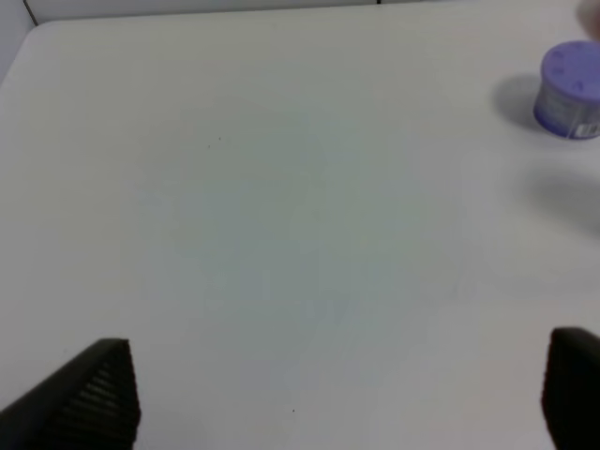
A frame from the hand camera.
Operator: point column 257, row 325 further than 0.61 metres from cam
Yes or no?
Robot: no
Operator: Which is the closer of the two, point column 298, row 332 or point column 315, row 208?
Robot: point column 298, row 332
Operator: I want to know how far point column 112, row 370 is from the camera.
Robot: ~0.109 metres
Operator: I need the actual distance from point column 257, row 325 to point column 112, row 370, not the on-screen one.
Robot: ~0.296 metres
